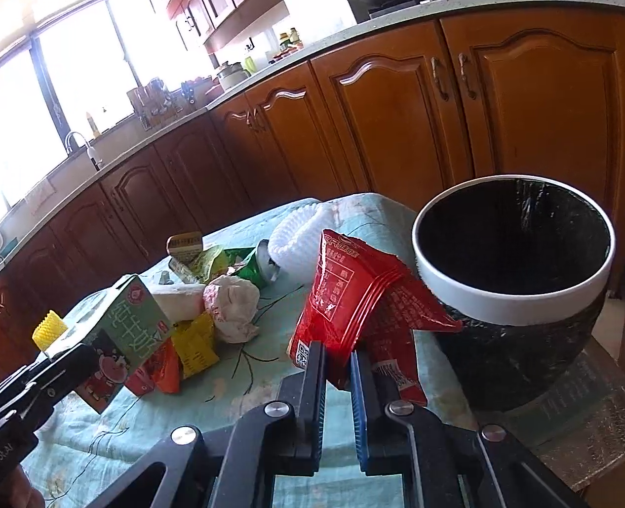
Distance of the crumpled red snack wrapper at <357, 298> from the lens? (in inches) No need to be exact.
~4 in
Quick one: depth of the spot at <258, 269>? (in inches) No need to be exact.
~12 in
Please tell me the depth of the bin at <515, 298> as seen from the camera. (in inches) No need to be exact.
~7 in
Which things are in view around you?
I can see a red wrapper, a green carton, crumpled paper, yellow packaging, white bubbly packing material, a bin, a cloth-covered table, wooden cabinets and a faucet.
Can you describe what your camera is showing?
In a kitchen with brown wooden cabinets, black gripper jaws are at a red wrapper above a table covered in a light blue cloth, with assorted litter on one side and a bin on the other.
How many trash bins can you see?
There is one trash bin.
